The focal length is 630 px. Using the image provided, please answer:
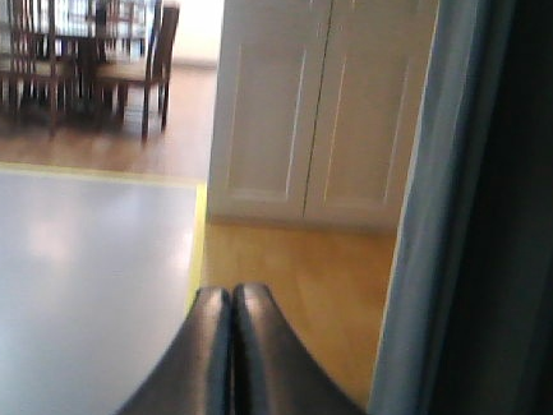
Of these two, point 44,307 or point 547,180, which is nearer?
point 547,180

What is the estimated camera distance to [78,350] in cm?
193.2

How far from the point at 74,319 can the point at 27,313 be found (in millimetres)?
169

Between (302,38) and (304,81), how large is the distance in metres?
0.174

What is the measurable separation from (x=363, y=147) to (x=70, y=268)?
4.320ft

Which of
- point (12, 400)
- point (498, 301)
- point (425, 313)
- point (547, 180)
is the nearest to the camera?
point (547, 180)

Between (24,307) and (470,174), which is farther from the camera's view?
(24,307)

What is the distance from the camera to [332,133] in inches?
106.24

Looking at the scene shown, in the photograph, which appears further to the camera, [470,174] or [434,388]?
[434,388]

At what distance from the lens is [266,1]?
2.463m

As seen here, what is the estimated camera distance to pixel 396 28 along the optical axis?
254.3 centimetres

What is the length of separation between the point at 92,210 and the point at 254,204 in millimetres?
790

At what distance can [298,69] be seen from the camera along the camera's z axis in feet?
8.457

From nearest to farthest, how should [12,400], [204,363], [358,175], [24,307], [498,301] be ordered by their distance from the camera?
[204,363]
[498,301]
[12,400]
[24,307]
[358,175]

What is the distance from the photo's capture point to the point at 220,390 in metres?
0.083

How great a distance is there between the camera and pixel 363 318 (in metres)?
2.168

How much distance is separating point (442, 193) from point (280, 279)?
1351mm

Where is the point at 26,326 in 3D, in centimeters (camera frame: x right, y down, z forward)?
(-81.2, 38.7, 202.3)

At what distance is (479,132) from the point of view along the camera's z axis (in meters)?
1.054

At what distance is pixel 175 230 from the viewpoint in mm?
2771

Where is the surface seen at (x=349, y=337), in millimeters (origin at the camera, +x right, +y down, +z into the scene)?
(232, 416, 2057)

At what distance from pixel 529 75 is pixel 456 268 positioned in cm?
36.6

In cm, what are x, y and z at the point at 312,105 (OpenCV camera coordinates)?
(15.4, -43.1, 264.3)
